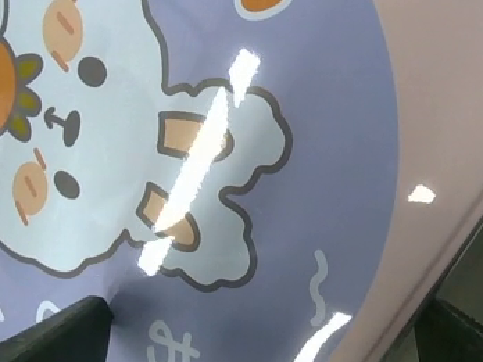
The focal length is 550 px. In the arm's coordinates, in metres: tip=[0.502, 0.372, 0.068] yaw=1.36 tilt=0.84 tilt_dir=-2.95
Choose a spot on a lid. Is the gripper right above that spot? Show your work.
Lid: at (242, 118)
Where the gripper would land: (261, 308)
Gap right in the image ≈ 0.005 m, after correcting for the viewing angle (in raw pixels, the point is left of the landing spot)
Gap up in the image ≈ 0.049 m
Image right, in the arm's axes = (cos(yaw), sin(yaw)) = (cos(1.36), sin(1.36)) = (0.209, 0.978)
Image up, in the arm's axes = (-sin(yaw), cos(yaw)) = (-0.978, 0.209)
Move = gap right × image right + gap up × image up = 0.005 × (0.209, 0.978) + 0.049 × (-0.978, 0.209) = (-0.047, 0.015) m
Goal = tip + move = (0.502, 0.372) + (-0.047, 0.015) = (0.455, 0.387) m
Distance to move = √((-0.047)² + 0.015²) = 0.049 m
Lined up (within 0.02 m)? 0.049 ≥ 0.02, so no
